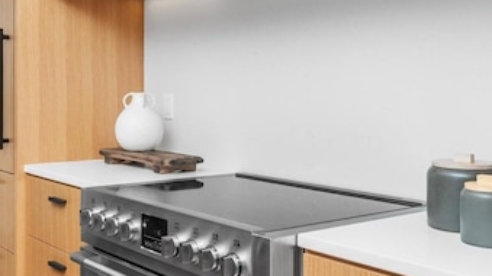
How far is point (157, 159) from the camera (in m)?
2.386
